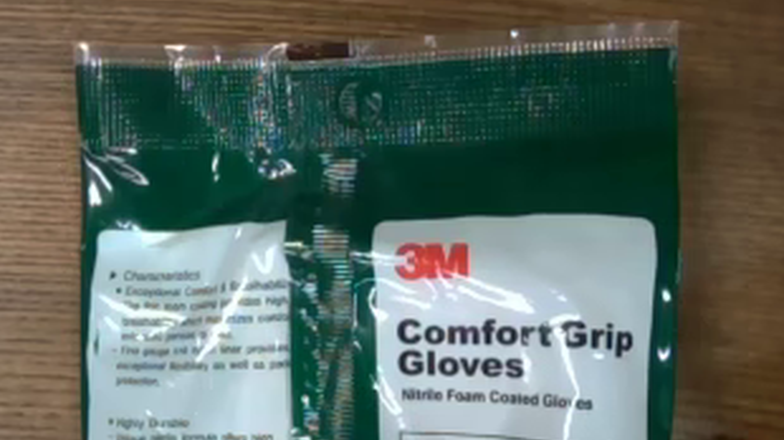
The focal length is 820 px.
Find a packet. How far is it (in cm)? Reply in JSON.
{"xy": [380, 254], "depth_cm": 18.2}
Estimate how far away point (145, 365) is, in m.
0.193
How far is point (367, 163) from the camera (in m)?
0.186
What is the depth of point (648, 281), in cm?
17.2
